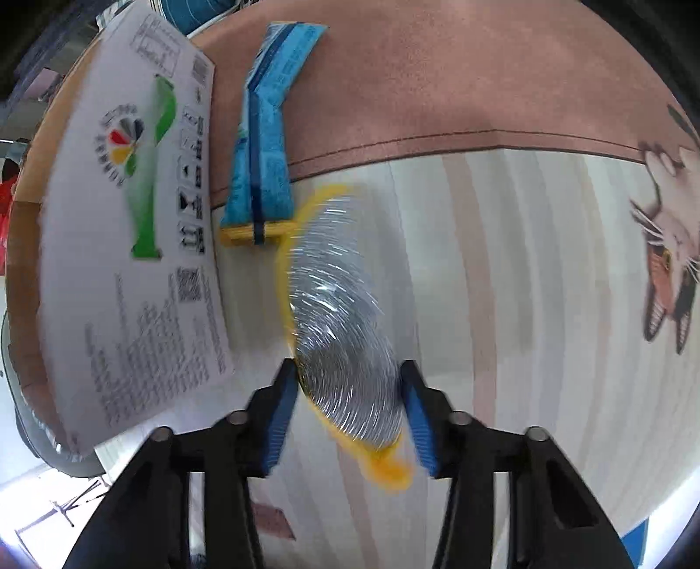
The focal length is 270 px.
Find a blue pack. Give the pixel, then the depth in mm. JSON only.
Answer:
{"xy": [267, 145], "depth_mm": 131}

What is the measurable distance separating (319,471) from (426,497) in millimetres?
79

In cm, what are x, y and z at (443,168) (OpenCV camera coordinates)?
(5.2, -6.9, 13.1)

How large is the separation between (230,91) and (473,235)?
0.671 ft

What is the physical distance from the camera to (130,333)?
8.8 cm

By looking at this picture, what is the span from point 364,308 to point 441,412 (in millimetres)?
57

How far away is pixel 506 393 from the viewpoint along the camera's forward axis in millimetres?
132

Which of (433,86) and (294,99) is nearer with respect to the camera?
(433,86)

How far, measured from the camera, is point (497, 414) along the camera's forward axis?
13.4cm

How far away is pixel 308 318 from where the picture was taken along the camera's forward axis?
4.63 inches

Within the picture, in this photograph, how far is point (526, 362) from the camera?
0.422ft

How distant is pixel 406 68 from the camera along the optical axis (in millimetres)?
128

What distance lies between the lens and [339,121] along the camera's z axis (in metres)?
0.141

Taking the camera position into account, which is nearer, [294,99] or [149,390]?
[149,390]

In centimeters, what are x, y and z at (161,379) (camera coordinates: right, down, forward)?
(-8.9, 4.0, 10.2)

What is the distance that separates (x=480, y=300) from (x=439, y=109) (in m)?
0.115

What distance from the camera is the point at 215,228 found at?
16.0cm

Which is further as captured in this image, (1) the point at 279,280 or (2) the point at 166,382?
(1) the point at 279,280
